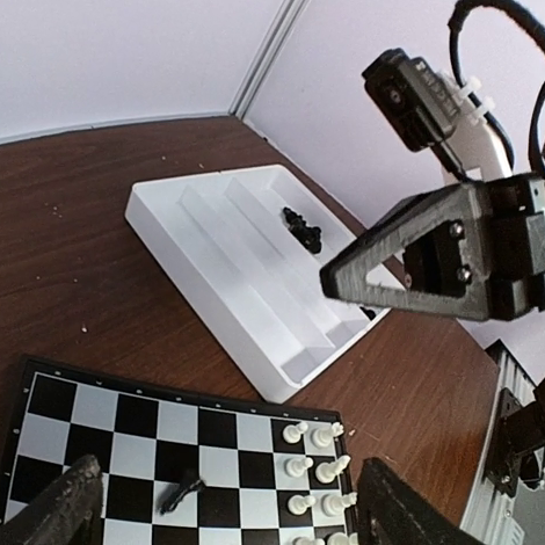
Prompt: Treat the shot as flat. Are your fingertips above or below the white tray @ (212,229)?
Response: below

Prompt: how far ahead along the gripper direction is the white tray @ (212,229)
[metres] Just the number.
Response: 0.39

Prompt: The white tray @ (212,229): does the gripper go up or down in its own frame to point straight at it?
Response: down

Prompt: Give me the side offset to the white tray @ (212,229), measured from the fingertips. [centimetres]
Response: left by 2

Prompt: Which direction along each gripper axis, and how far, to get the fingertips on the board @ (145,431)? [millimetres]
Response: left by 61, down by 124, forward by 131

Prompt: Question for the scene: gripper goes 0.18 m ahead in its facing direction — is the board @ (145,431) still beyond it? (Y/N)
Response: N

